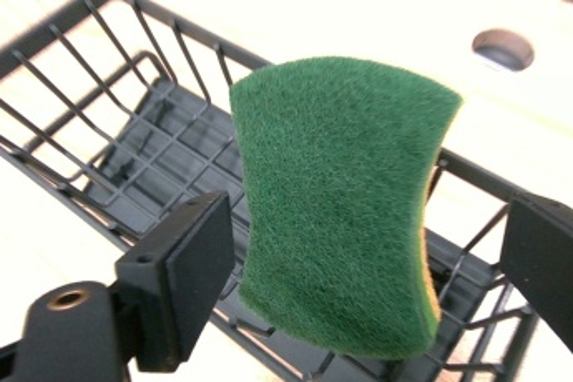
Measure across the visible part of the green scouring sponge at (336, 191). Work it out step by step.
Real span ≈ 9.8 cm
Opposite edges: (321, 345), (350, 58)
Apparent span = √((350 - 321)² + (345 - 58)²) = 288 px
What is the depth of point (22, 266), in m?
0.217
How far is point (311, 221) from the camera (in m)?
0.121
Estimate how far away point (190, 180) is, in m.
0.210
